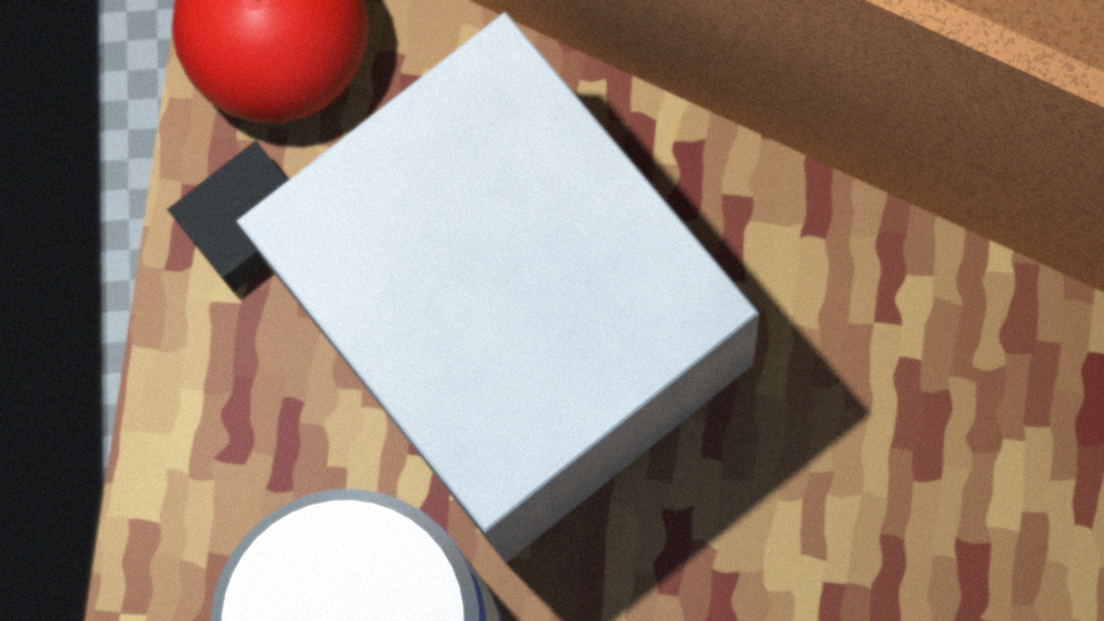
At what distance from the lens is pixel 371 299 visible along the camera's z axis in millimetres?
767

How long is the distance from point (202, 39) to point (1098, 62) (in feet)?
0.936

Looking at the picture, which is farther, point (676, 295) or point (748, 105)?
point (748, 105)

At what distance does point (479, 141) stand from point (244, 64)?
88mm

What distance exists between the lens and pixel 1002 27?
683mm

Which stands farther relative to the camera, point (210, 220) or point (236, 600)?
point (210, 220)

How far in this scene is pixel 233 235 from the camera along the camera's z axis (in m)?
0.837

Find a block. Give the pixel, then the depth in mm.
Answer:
(221,210), 839 mm

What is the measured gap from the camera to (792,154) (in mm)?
854

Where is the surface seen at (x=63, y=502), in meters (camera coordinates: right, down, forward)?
(-0.287, 0.113, 1.561)

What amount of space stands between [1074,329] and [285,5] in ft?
0.876

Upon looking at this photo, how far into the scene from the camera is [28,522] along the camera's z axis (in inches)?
61.39

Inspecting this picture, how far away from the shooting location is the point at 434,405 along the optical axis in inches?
29.92

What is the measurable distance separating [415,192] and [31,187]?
0.873 metres

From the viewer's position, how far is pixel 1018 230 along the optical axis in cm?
81.9

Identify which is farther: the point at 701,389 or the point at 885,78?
the point at 701,389

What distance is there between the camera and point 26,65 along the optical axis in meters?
1.617

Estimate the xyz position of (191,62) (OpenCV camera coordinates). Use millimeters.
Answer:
(-112, -77, 827)
